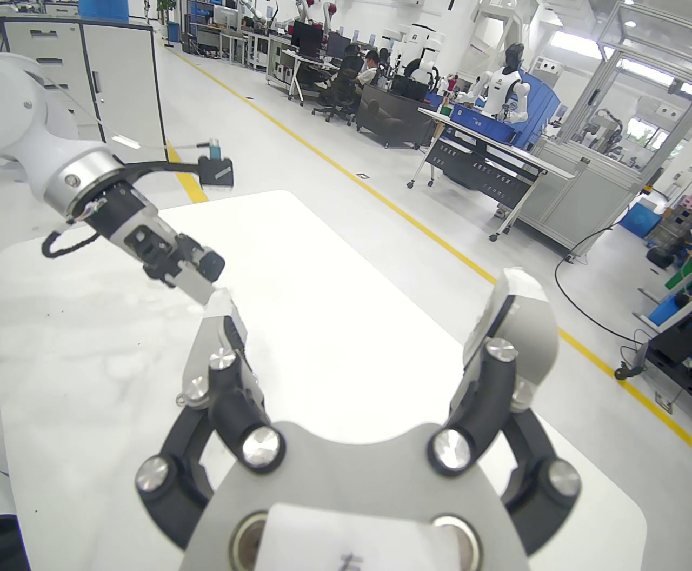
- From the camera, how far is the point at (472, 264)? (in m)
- ~2.100 m
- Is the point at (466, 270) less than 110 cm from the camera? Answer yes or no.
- No
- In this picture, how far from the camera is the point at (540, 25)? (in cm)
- ~485.5 cm
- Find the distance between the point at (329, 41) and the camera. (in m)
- ~4.425 m
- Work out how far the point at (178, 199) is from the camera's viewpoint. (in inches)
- ~68.6 in
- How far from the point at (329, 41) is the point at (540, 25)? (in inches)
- ~176.7 in
